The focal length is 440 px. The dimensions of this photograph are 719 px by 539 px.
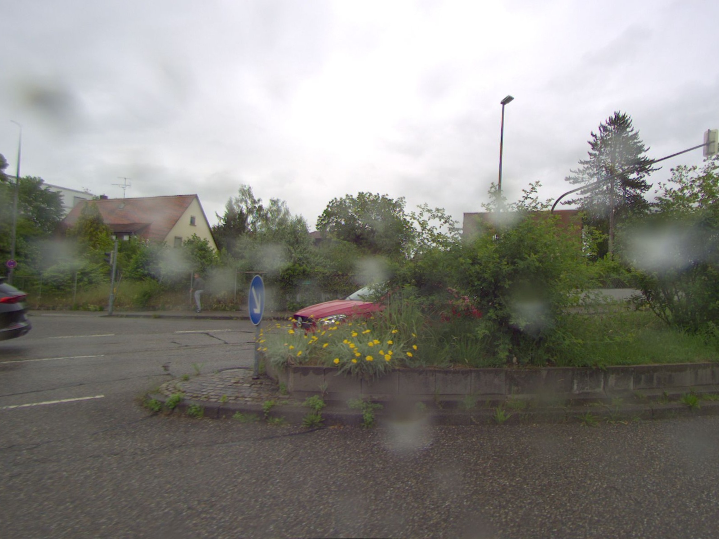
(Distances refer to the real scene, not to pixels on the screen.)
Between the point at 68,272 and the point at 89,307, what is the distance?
3.65 meters

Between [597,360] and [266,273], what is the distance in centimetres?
1664

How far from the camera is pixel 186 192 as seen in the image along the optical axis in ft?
157

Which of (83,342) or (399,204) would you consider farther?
(399,204)

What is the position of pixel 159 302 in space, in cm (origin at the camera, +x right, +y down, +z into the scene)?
(-966, 157, 2132)

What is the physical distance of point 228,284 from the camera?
20994 mm

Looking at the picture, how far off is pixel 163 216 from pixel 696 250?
46.9 m

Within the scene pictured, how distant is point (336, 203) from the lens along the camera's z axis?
206ft

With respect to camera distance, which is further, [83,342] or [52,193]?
[52,193]

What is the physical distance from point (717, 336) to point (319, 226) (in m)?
59.4

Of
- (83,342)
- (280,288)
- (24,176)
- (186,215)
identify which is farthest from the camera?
(24,176)

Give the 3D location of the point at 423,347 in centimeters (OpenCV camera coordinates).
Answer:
(76, 89, 530)

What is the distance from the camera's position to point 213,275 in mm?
22134

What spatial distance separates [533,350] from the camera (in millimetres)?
5220

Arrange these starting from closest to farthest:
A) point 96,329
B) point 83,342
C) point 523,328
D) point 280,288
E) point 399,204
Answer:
1. point 523,328
2. point 83,342
3. point 96,329
4. point 280,288
5. point 399,204

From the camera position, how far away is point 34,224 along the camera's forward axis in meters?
43.9

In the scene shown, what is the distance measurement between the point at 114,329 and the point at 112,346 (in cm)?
301

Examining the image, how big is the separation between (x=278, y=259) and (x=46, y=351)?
41.9 feet

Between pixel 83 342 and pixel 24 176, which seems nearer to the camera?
pixel 83 342

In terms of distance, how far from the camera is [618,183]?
4593 centimetres

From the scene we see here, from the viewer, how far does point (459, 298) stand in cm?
588

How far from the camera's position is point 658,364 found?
5393 mm

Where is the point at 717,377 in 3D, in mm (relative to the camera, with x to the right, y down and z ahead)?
(4531, 1308, 5628)
